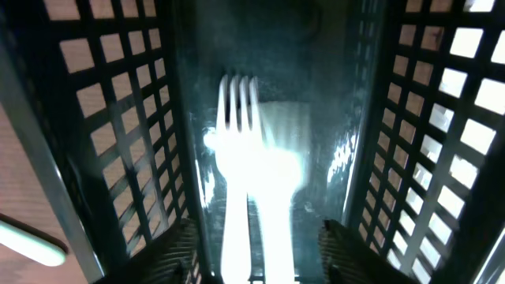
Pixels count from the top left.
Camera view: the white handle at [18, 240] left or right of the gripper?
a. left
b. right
a.
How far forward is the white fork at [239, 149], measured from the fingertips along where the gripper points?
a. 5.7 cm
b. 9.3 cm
a.
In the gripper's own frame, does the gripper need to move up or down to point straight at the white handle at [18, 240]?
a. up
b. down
b.
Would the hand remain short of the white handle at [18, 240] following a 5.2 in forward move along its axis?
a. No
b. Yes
a.
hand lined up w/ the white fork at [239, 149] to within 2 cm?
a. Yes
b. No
a.
